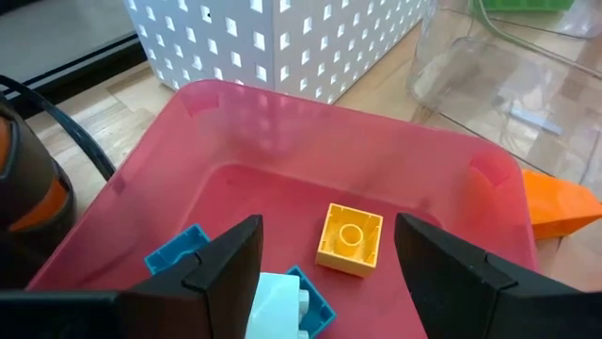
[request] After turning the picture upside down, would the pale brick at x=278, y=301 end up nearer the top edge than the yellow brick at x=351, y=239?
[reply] yes
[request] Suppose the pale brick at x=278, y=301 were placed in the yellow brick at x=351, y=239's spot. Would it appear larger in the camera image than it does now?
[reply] no
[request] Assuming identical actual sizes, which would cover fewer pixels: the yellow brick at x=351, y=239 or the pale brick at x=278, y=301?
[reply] the yellow brick
